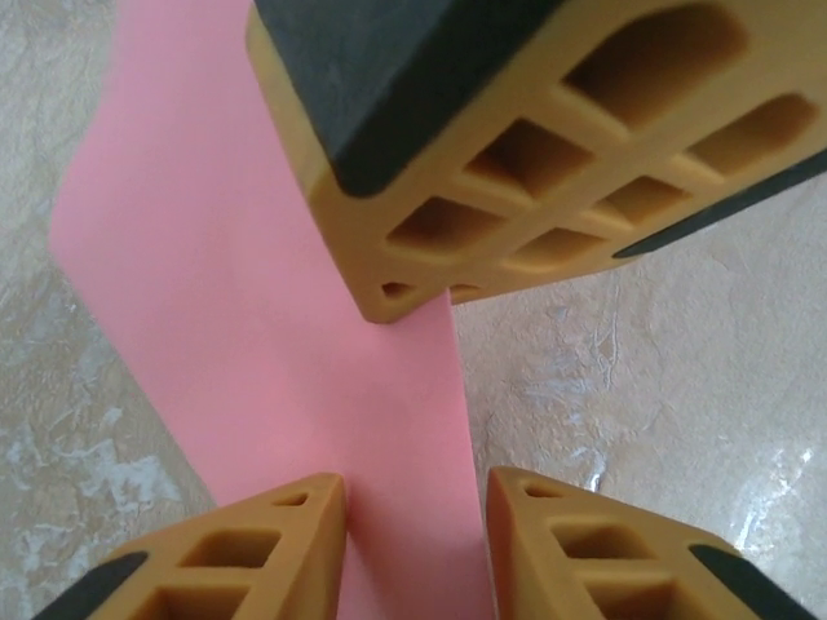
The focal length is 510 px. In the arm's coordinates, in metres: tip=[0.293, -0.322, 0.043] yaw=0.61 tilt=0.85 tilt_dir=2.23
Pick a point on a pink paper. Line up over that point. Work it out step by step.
Pink paper: at (188, 244)
Where the gripper would land: (413, 491)
Error right in the image ≈ -0.062 m
Error up in the image ≈ 0.063 m
Image right, in the arm's axes = (cos(yaw), sin(yaw)) = (cos(0.61), sin(0.61)) = (0.820, 0.573)
Image up, in the arm's axes = (-sin(yaw), cos(yaw)) = (-0.573, 0.820)
Move = error right × image right + error up × image up = -0.062 × (0.820, 0.573) + 0.063 × (-0.573, 0.820) = (-0.087, 0.016) m
New position = tip + move = (0.293, -0.322) + (-0.087, 0.016) = (0.206, -0.306) m
Distance to move = √((-0.087)² + 0.016²) = 0.088 m
Lined up before moving (within 0.02 m)? 0.088 ≥ 0.02, so no
